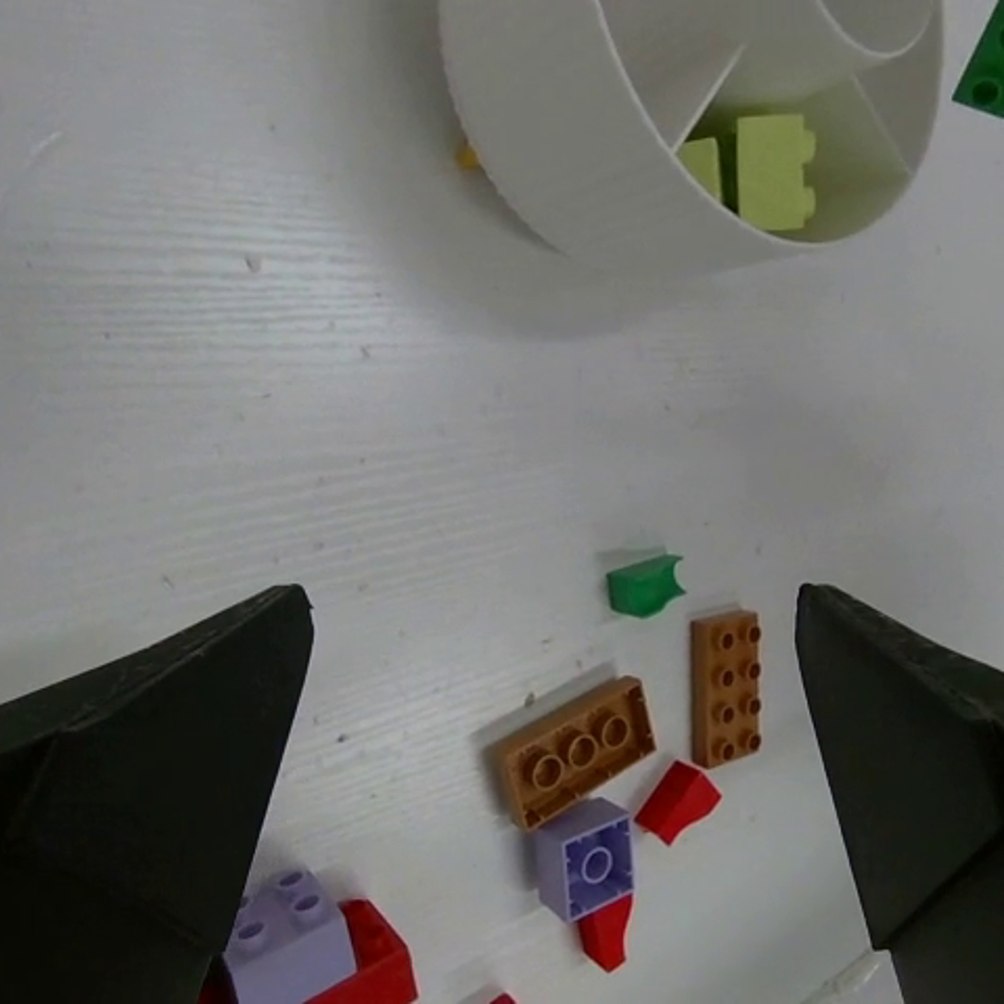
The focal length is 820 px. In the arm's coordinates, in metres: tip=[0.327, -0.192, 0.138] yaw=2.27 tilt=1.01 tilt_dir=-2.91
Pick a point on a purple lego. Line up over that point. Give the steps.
Purple lego: at (584, 852)
Going straight down, the gripper lands at: (324, 558)
Error right in the image ≈ 0.087 m
Error up in the image ≈ -0.111 m
Image right, in the arm's axes = (cos(yaw), sin(yaw)) = (cos(2.27), sin(2.27)) = (-0.644, 0.765)
Image up, in the arm's axes = (-sin(yaw), cos(yaw)) = (-0.765, -0.644)
Move = error right × image right + error up × image up = 0.087 × (-0.644, 0.765) + (-0.111) × (-0.765, -0.644) = (0.029, 0.138) m
Target = tip + move = (0.327, -0.192) + (0.029, 0.138) = (0.356, -0.054) m
Distance to move = √(0.029² + 0.138²) = 0.141 m
Lined up to begin with (within 0.02 m)? 0.141 ≥ 0.02, so no
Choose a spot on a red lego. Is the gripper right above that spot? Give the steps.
Red lego: at (687, 795)
Going straight down, the gripper lands at: (324, 558)
Error right in the image ≈ 0.142 m
Error up in the image ≈ -0.104 m
Image right, in the arm's axes = (cos(yaw), sin(yaw)) = (cos(2.27), sin(2.27)) = (-0.644, 0.765)
Image up, in the arm's axes = (-sin(yaw), cos(yaw)) = (-0.765, -0.644)
Move = error right × image right + error up × image up = 0.142 × (-0.644, 0.765) + (-0.104) × (-0.765, -0.644) = (-0.012, 0.176) m
Target = tip + move = (0.327, -0.192) + (-0.012, 0.176) = (0.315, -0.016) m
Distance to move = √((-0.012)² + 0.176²) = 0.176 m
Lined up (within 0.02 m)? 0.176 ≥ 0.02, so no
